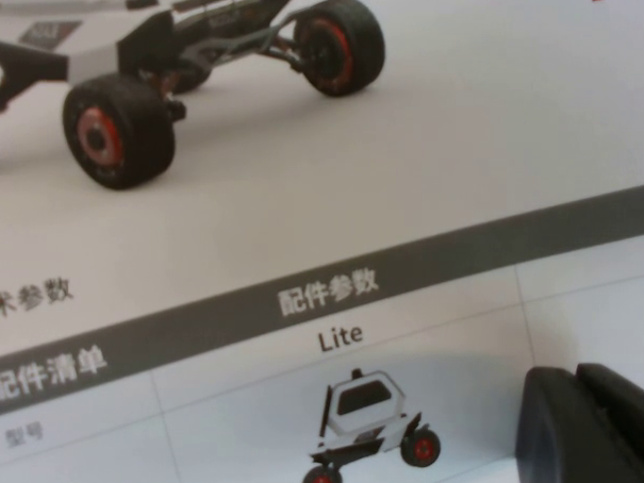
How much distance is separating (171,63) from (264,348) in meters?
0.051

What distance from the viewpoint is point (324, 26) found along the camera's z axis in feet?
0.359

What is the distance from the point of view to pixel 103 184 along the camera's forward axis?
4.27 inches

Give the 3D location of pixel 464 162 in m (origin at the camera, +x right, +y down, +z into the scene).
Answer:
(0.026, -0.014, 0.117)

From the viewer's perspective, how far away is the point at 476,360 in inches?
4.61

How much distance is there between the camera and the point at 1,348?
0.106 meters

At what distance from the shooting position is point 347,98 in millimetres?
114

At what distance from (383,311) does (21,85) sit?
0.071 m

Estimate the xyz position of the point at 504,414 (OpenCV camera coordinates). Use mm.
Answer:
(33, 32, 118)

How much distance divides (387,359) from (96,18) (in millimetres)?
75

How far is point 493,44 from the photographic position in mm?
117

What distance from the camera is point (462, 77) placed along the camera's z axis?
0.382 ft

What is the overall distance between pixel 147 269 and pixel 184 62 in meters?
0.036

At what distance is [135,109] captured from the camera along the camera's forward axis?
0.104 meters

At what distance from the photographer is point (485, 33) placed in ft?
0.383

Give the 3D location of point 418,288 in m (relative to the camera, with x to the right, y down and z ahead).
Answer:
(0.017, 0.009, 0.116)

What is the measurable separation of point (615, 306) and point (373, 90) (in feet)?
0.198

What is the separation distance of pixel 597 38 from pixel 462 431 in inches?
2.97
